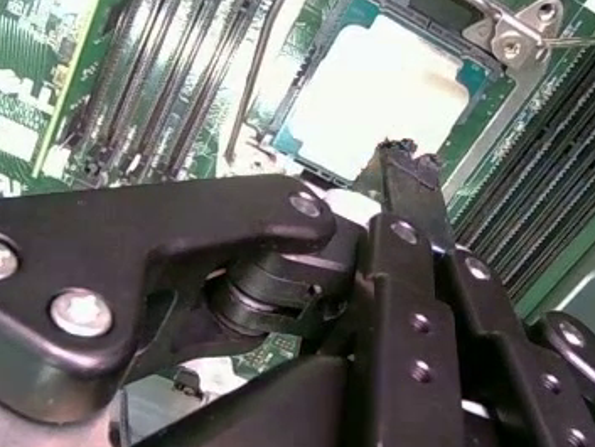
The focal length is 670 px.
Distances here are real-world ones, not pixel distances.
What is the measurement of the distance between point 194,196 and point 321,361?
0.032 meters

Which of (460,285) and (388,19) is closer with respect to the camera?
(460,285)

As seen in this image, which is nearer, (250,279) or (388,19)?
(250,279)

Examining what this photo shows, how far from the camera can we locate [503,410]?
0.297 ft

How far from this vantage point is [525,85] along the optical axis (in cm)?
19.3

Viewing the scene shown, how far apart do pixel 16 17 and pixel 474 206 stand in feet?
0.490

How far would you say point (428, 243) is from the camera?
0.400ft

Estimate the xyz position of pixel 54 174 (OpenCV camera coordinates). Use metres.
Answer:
(-0.071, -0.014, 0.200)

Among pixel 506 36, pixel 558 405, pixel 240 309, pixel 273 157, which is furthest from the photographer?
pixel 273 157

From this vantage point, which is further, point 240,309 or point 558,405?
point 240,309

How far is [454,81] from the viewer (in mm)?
189

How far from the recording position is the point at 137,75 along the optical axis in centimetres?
20.0

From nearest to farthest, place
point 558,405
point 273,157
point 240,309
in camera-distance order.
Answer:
point 558,405, point 240,309, point 273,157

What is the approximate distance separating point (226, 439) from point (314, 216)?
0.049 meters

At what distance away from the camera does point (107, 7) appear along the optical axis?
0.171 m

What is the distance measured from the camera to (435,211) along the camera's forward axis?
0.461 feet

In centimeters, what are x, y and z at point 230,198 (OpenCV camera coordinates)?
(-1.0, -0.4, 10.5)

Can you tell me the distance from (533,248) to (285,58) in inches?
4.11

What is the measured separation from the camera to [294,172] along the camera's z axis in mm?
212

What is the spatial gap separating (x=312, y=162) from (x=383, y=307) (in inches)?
4.69

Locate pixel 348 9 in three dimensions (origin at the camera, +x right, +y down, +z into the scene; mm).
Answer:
(14, -59, 182)

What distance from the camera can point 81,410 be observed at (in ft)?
0.232

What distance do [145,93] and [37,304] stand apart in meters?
0.142
